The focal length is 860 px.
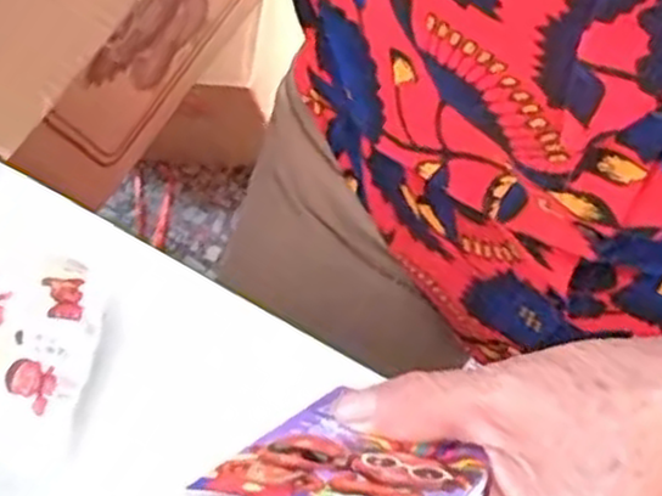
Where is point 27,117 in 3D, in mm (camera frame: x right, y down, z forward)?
(-155, -69, 456)

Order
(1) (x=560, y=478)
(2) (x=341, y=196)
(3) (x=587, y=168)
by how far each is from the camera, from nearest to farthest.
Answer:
1. (1) (x=560, y=478)
2. (3) (x=587, y=168)
3. (2) (x=341, y=196)

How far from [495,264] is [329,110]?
0.13 m

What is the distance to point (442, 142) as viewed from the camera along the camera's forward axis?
1.139ft

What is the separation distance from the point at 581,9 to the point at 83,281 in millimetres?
272

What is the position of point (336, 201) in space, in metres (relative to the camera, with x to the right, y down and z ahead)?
(0.005, -0.030, 0.537)

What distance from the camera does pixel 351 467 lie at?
0.24 m

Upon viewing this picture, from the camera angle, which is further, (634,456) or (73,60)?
(73,60)

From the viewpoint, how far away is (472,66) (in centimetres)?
29.2

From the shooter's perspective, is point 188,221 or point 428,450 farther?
point 188,221

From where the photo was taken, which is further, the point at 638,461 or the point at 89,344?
the point at 89,344

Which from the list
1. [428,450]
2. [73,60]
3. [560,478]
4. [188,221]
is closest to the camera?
[560,478]

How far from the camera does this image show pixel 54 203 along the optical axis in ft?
1.42

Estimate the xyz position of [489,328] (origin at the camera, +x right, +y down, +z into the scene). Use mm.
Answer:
(88, 43, 467)

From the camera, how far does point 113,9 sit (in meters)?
0.47

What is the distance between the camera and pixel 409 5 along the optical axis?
28.1cm

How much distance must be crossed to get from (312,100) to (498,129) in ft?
0.60

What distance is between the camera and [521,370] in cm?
24.9

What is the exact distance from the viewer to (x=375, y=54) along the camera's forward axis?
0.34 metres

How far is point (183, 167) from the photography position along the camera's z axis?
3.801 feet

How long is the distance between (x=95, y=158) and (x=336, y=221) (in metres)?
0.37

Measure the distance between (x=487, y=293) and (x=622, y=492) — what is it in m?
0.21

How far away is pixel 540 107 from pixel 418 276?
193mm
